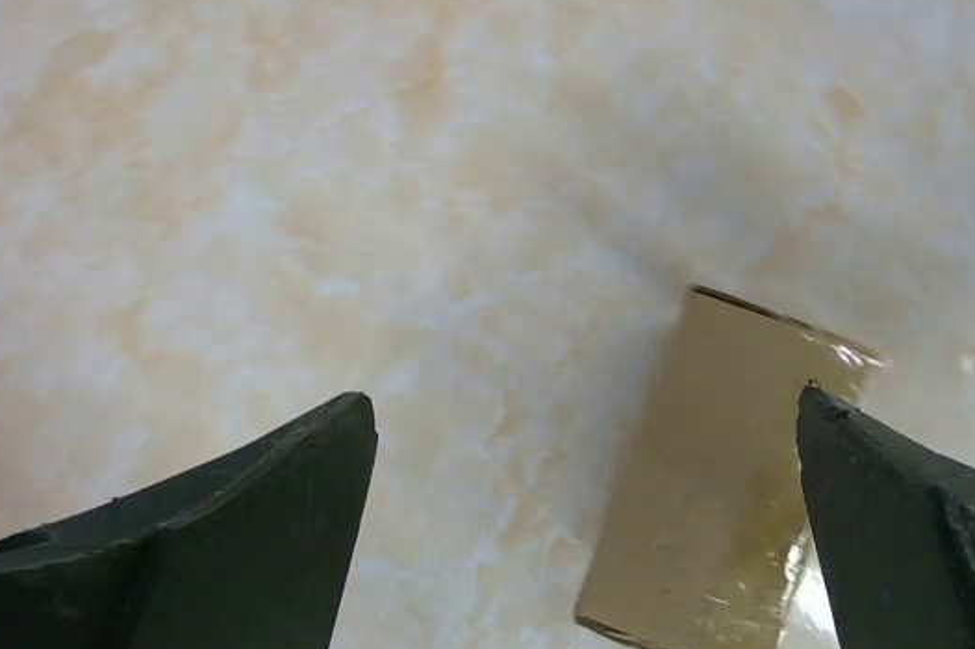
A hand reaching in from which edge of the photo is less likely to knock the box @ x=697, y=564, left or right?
Left.
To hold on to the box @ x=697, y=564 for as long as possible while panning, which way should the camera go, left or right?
Right.
